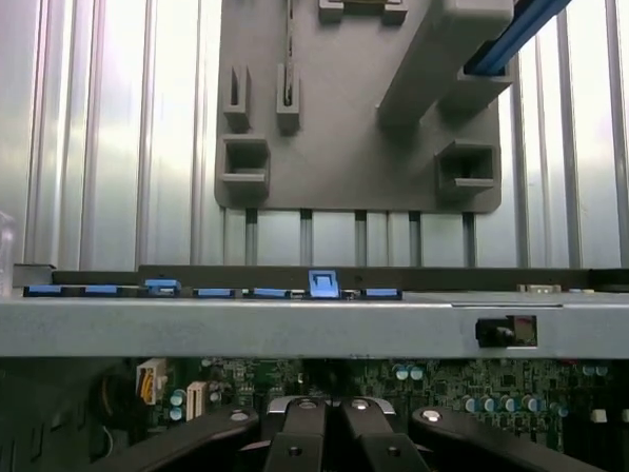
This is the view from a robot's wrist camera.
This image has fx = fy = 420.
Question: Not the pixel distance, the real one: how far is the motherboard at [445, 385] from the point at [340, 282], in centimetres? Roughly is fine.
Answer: About 10 cm.

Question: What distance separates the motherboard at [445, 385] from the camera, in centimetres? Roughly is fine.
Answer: About 27 cm.

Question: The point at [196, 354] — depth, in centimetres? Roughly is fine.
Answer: About 13 cm.

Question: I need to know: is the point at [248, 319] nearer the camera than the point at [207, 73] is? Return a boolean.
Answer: True

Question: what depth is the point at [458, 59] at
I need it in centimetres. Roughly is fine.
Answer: About 20 cm.

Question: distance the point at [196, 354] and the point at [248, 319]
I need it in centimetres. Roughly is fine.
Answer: About 2 cm.

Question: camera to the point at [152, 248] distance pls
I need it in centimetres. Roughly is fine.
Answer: About 29 cm.

